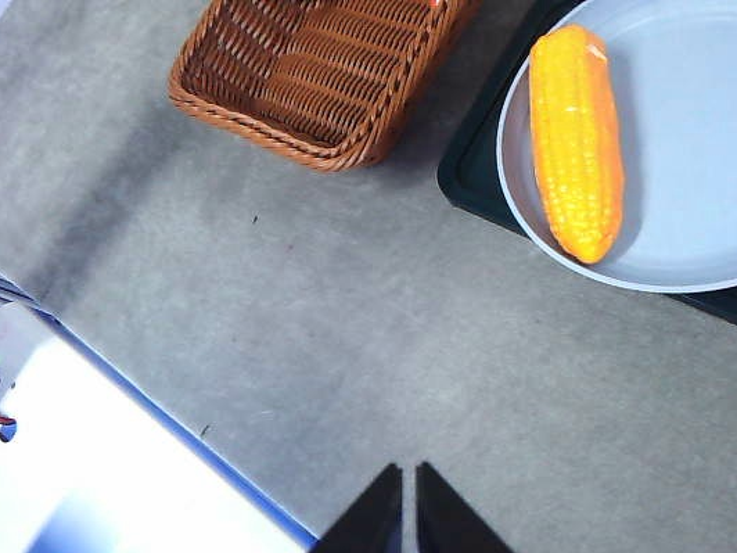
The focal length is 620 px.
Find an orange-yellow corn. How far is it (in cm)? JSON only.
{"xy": [575, 137], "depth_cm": 32.8}
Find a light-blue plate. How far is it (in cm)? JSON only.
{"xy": [727, 151], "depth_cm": 33.6}
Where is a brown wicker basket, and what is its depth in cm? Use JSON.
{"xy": [315, 75], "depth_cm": 46.4}
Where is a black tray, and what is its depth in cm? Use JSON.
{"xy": [485, 187], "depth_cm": 39.1}
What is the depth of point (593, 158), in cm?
32.5
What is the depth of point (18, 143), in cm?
60.8
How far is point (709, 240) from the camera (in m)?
0.33
